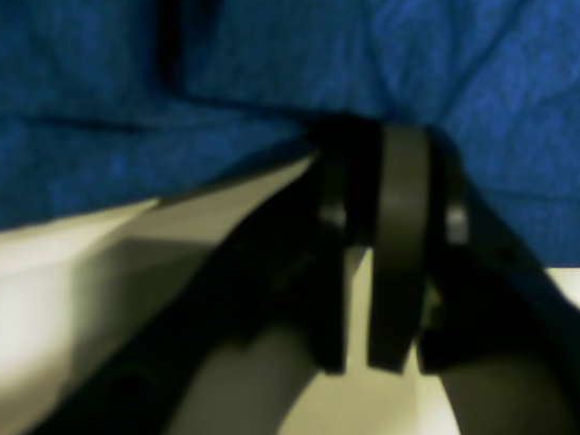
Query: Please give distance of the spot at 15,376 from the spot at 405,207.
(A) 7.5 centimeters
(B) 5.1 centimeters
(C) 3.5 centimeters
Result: A
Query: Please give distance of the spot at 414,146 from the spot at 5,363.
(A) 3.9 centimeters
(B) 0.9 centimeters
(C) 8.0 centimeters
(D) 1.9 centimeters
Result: C
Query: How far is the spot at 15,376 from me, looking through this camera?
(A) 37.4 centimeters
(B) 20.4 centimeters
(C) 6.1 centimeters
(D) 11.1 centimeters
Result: D
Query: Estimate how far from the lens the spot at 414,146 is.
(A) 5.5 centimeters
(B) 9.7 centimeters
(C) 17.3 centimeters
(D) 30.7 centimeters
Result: B
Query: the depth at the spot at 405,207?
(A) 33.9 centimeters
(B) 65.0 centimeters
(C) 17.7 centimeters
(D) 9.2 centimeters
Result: D
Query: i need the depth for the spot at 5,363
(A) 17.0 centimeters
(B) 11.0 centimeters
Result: B
